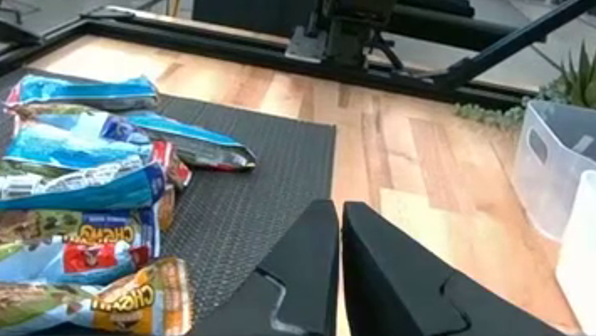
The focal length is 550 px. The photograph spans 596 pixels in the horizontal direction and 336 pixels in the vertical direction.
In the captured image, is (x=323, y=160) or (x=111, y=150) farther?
(x=323, y=160)

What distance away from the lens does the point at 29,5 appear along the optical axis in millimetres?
2734

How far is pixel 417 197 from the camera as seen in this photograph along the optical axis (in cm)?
59.1

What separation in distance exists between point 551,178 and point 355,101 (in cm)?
30.3

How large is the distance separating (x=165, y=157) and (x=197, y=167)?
0.13 meters

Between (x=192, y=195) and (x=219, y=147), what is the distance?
69mm

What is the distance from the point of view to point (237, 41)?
95.5cm

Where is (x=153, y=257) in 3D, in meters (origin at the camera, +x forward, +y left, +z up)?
(0.376, 0.099, -0.061)

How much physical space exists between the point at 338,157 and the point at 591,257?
0.918 ft

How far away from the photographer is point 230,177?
0.55 m

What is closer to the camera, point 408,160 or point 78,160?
point 78,160

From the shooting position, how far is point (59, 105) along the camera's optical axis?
494 mm

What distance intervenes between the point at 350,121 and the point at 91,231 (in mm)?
427

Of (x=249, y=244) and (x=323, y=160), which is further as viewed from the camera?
(x=323, y=160)

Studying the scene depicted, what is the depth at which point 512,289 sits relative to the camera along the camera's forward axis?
0.49 meters

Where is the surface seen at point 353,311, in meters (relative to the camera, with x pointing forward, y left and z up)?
(0.095, -0.009, -0.024)

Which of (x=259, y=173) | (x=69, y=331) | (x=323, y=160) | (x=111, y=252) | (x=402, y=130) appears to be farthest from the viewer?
(x=402, y=130)

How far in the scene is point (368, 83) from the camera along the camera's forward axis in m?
0.89

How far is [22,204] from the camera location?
0.36m

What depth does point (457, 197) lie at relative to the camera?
60.5 cm

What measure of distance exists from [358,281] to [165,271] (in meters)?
0.28

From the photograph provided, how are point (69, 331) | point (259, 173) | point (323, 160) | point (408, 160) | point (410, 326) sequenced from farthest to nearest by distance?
point (408, 160) → point (323, 160) → point (259, 173) → point (69, 331) → point (410, 326)

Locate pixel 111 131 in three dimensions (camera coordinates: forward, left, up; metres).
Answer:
(0.483, 0.167, 0.033)
